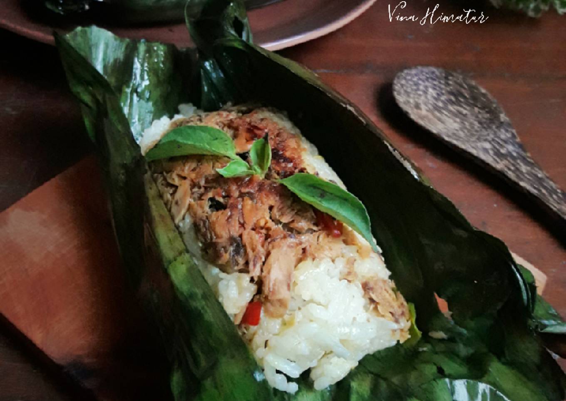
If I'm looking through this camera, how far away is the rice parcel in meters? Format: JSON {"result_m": 0.282}
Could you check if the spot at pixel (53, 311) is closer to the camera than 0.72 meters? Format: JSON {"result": true}
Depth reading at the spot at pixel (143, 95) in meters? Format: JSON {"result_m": 0.354}
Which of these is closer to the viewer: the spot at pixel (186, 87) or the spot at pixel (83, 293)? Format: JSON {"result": "spot at pixel (83, 293)"}
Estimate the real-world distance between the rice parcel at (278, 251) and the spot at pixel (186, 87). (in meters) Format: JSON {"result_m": 0.117}
